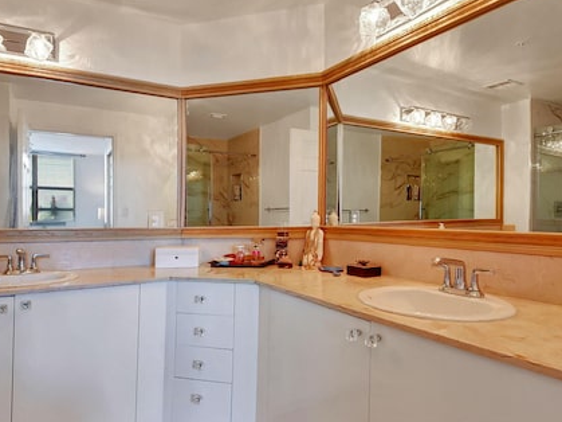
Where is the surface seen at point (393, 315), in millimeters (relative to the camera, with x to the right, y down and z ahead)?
(326, 299, 1085)

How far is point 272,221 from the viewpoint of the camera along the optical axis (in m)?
2.23

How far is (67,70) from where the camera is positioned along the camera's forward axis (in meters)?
1.97

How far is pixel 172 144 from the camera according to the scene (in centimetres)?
222

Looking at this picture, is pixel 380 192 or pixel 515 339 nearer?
pixel 515 339

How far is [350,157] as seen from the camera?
2.05 m

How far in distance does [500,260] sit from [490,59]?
0.73m

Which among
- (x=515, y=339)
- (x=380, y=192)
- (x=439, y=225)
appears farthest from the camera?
(x=380, y=192)

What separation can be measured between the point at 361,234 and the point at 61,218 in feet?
5.11

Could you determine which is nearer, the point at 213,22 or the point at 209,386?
the point at 209,386

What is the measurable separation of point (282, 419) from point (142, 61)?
6.45 feet

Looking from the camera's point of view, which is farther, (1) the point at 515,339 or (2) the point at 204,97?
(2) the point at 204,97

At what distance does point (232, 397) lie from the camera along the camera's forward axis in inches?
67.0

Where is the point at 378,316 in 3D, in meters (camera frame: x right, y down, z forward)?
(0.28, 0.30, 1.08)

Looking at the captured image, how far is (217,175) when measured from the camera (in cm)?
221

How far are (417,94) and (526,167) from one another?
59cm

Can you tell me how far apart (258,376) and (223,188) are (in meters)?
1.04

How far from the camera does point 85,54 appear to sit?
2008 mm

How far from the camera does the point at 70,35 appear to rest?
1978 mm

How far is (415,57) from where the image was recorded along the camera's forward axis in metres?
1.63

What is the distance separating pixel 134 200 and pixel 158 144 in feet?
1.17

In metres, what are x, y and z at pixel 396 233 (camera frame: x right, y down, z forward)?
(0.54, 0.10, 1.74)

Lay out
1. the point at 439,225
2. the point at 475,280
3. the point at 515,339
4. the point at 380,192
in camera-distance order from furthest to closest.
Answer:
the point at 380,192 > the point at 439,225 > the point at 475,280 > the point at 515,339
